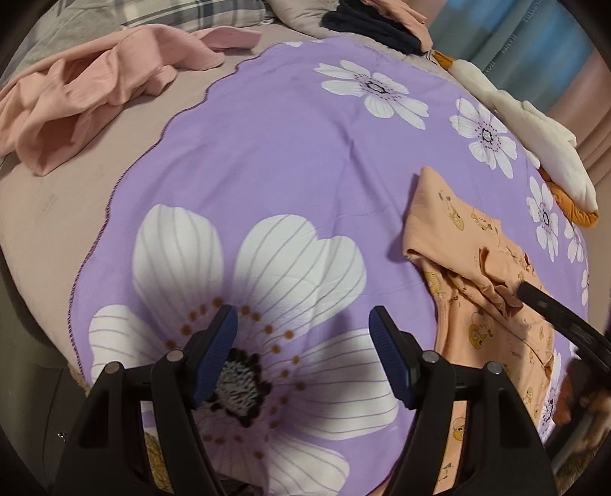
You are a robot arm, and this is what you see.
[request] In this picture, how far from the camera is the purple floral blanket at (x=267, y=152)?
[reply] About 20.0 cm
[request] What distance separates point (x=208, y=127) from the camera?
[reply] About 19.7 cm
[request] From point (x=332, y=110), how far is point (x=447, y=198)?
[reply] About 17.6 cm
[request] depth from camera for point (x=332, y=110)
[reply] About 26.4 cm
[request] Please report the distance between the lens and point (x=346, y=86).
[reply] About 31.7 cm
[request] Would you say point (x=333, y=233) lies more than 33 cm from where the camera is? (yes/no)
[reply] No
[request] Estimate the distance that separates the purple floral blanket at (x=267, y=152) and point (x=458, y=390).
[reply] About 21.6 cm
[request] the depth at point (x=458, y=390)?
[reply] About 5.9 cm
